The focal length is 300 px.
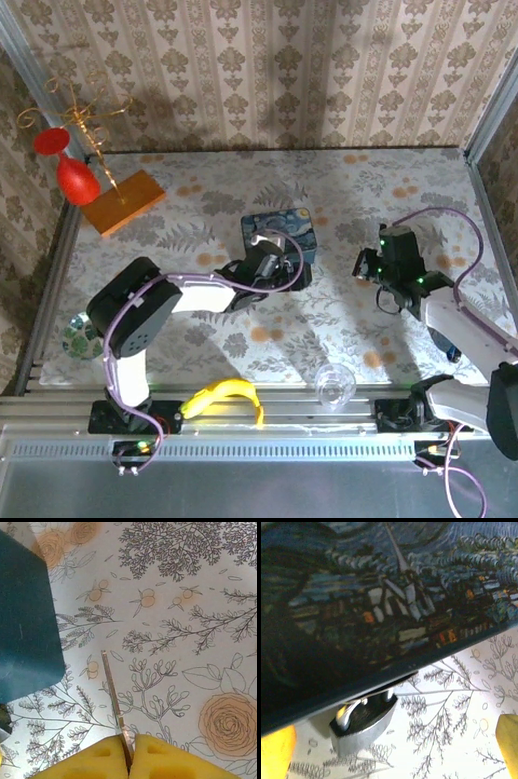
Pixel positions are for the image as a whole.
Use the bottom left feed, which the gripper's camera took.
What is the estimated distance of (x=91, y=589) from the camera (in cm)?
24.8

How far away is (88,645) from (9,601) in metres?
0.07

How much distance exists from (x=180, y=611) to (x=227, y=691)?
0.209 feet

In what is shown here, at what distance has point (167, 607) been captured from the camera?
217mm

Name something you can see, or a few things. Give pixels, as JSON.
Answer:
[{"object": "key", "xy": [112, 694]}]

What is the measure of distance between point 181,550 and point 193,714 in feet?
0.40

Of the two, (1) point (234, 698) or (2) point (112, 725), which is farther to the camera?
(2) point (112, 725)

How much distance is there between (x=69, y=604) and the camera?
254 mm

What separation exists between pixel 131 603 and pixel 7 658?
0.329 feet

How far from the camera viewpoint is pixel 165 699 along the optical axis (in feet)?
0.67

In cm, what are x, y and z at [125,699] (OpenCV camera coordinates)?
(-0.2, 3.6, 21.6)

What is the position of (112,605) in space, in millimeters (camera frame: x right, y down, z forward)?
(-12, -36, 236)

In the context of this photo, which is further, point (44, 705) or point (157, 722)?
point (44, 705)

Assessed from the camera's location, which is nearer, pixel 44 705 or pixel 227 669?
pixel 227 669

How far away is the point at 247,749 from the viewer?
7.02 inches

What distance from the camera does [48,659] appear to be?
22.1 centimetres

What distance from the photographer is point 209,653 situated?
19.8 cm

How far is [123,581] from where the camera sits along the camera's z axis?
236 mm
